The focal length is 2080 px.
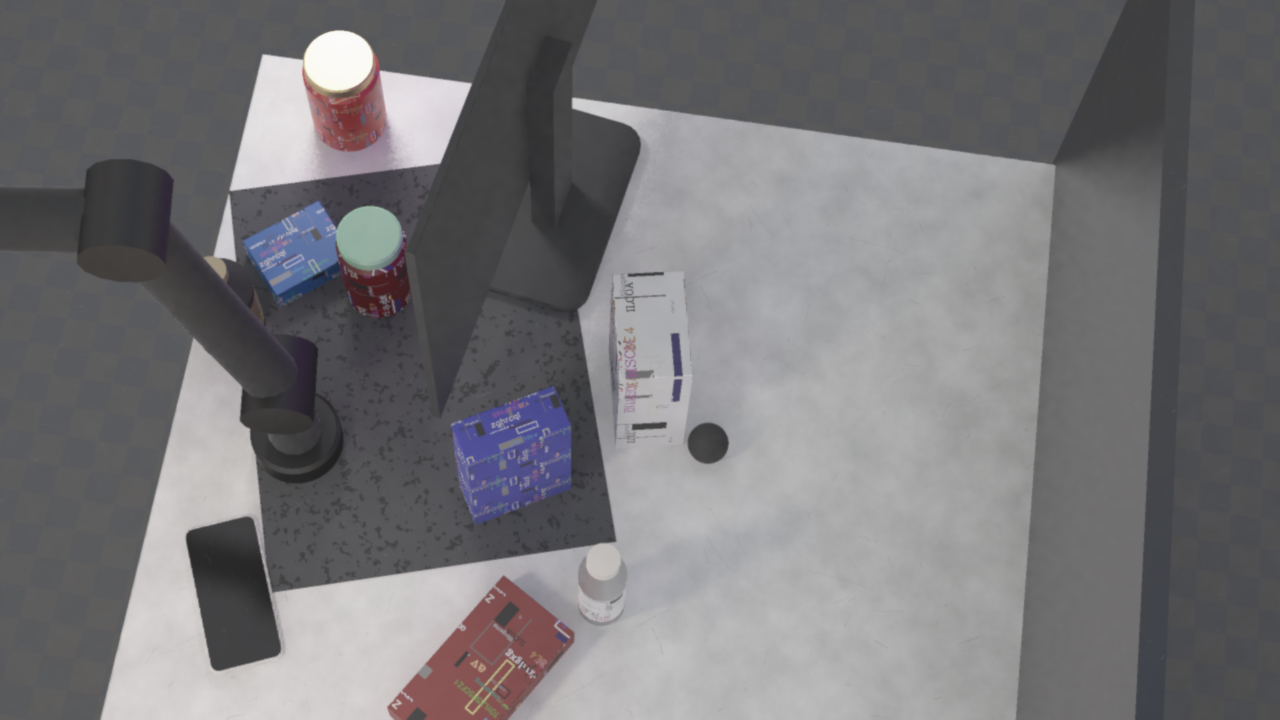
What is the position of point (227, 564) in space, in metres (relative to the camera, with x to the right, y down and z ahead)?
(-0.386, 0.191, 1.948)

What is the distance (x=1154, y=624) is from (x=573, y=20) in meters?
0.841

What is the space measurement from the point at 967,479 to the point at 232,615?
71.0cm

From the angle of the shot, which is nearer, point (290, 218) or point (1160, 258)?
point (1160, 258)

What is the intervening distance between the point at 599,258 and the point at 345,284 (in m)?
0.254

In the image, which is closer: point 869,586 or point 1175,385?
point 1175,385

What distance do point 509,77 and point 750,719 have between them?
0.628 meters

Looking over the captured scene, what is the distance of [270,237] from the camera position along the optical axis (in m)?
2.056

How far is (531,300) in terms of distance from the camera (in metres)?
2.060

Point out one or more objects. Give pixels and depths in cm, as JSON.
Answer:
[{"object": "box", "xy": [296, 253], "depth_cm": 205.0}]

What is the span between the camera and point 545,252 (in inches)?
81.85

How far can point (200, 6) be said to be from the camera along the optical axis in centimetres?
291.8

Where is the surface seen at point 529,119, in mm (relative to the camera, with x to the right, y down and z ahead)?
(-101, -219, 1897)

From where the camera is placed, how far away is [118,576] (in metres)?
2.599

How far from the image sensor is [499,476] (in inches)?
74.08

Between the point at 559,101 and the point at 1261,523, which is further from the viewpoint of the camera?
the point at 1261,523

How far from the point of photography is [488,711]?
1.874 metres

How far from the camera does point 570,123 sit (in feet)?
6.518
